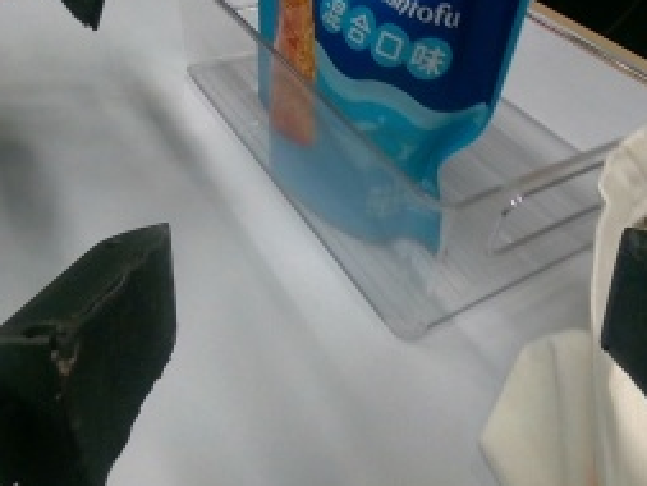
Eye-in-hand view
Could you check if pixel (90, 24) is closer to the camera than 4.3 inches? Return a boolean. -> False
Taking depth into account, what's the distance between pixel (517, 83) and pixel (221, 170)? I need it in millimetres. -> It comes to 231 millimetres.
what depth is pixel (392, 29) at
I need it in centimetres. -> Approximately 19.5 centimetres.
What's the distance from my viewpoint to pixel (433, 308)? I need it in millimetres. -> Roughly 238 millimetres.
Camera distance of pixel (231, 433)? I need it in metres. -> That's 0.205 metres.
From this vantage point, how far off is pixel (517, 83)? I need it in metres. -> Maybe 0.400 metres.
